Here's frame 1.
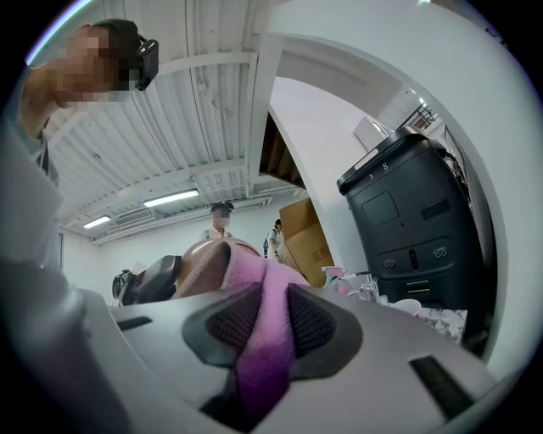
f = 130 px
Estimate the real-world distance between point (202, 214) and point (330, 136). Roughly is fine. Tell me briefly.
approx 351 cm

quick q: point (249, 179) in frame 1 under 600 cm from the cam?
Yes.

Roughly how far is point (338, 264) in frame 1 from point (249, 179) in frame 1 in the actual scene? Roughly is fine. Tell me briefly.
Estimated: 248 cm.

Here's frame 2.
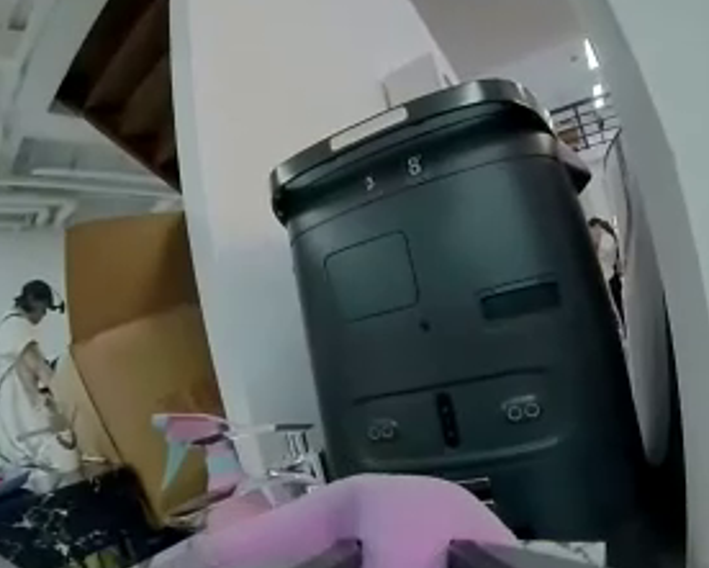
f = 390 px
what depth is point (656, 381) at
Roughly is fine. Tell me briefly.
Roughly 63 cm.

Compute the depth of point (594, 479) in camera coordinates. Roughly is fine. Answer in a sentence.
It's roughly 46 cm from the lens.

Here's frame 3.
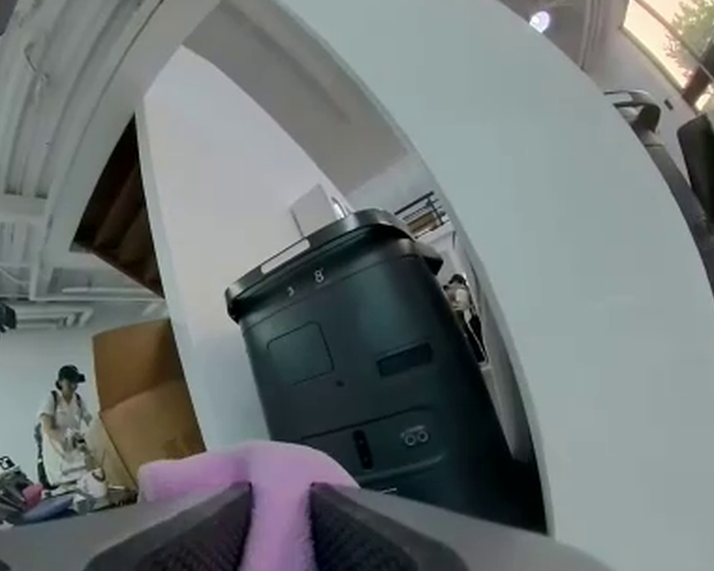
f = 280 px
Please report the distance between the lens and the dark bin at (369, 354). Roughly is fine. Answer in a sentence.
That's 59 cm.

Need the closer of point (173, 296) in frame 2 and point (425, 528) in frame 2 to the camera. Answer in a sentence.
The closer one is point (425, 528) in frame 2.

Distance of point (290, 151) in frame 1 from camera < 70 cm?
No.

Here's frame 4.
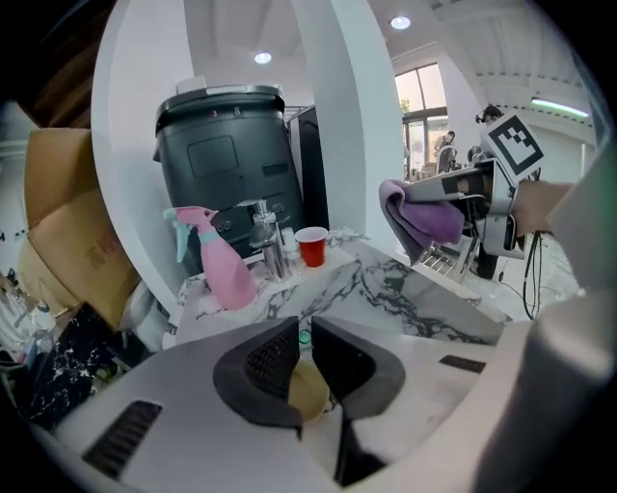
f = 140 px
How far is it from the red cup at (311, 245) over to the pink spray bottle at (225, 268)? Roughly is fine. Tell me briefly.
Around 17 cm.

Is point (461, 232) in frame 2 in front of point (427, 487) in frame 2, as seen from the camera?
No.

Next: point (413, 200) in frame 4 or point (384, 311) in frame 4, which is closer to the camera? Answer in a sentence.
The closer one is point (413, 200) in frame 4.

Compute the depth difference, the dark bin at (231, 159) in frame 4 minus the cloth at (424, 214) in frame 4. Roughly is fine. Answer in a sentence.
The dark bin at (231, 159) in frame 4 sits 27 cm further back.

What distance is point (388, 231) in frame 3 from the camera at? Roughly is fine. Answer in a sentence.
The depth is 65 cm.

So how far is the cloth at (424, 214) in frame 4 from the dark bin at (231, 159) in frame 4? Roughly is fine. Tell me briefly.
Just about 56 cm.

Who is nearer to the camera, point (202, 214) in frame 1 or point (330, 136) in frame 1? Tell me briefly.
Point (330, 136) in frame 1.

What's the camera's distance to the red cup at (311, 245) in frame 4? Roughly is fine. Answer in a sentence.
The camera is 30 cm from the red cup at (311, 245) in frame 4.

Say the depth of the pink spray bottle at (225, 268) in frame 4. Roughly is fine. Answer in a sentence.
It's 22 cm away.

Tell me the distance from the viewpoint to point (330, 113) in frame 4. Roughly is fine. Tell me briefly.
Close to 39 cm.

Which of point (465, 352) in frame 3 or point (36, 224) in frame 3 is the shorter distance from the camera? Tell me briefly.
Going with point (465, 352) in frame 3.

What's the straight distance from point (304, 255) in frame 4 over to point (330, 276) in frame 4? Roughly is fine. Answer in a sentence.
It's about 8 cm.

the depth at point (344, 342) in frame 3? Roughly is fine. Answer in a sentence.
I'd estimate 61 cm.

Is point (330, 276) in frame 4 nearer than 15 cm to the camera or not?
No.

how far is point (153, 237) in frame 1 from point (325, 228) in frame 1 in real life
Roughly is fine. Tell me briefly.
approx 458 cm

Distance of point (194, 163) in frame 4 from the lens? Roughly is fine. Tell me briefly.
Estimated at 37 cm.

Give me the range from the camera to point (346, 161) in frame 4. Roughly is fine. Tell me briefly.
Looks like 43 cm.

